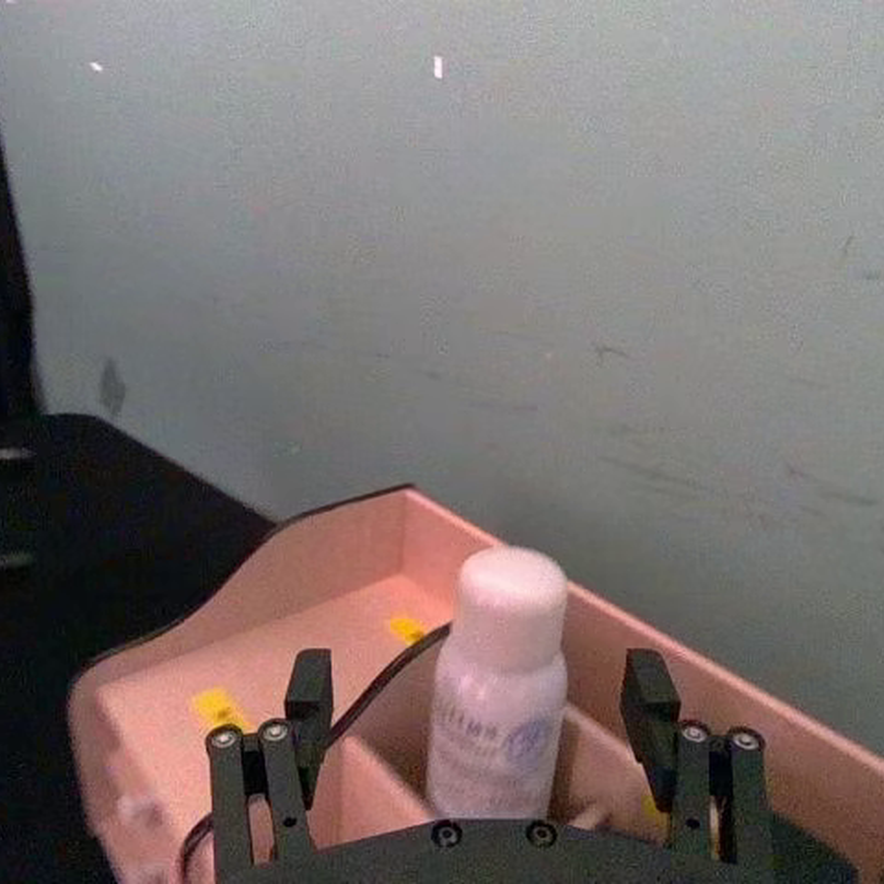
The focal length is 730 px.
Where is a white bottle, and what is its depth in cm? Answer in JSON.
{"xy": [500, 682], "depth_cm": 22.3}
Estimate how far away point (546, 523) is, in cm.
44.6
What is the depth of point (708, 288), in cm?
34.3
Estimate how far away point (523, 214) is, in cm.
40.2
